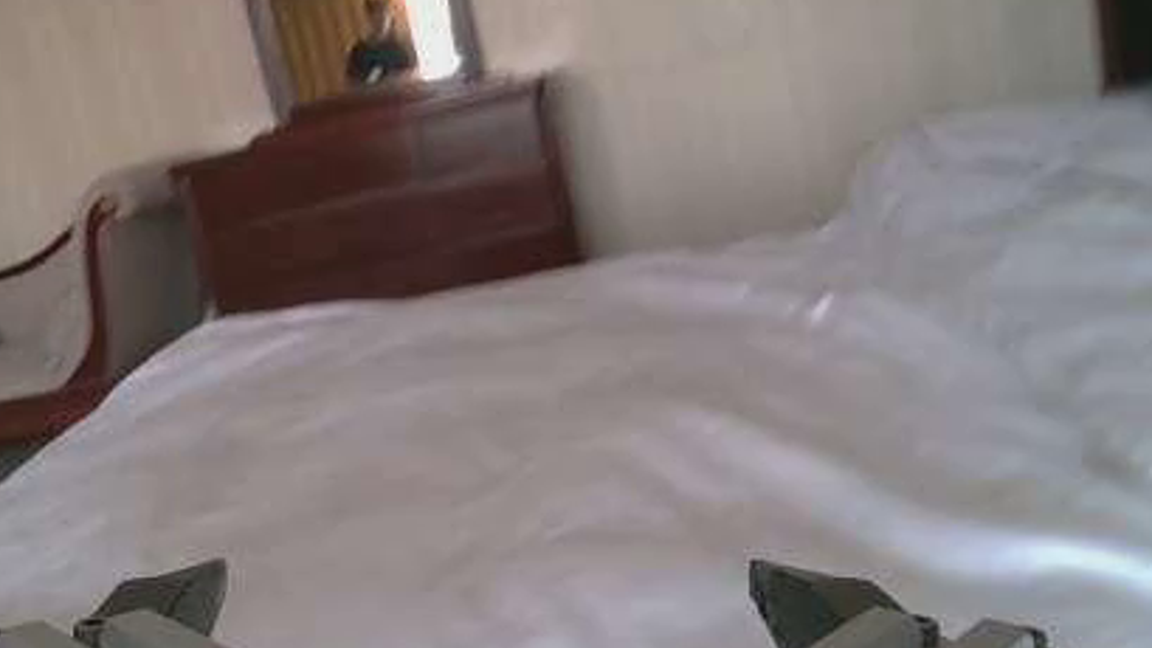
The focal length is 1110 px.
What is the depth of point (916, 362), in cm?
92.5
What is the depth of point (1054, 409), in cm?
77.1
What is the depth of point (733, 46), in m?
3.339
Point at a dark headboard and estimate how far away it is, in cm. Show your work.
Pixel: (409, 192)
Opposite edges: (196, 233), (558, 160)
Apparent span = sqrt((558 - 196)**2 + (233 - 160)**2) = 369 px
Physical span ~ 108.9 cm
Depth = focal length * physical span / apparent span = 1110 * 108.9 / 369 = 327.6 cm
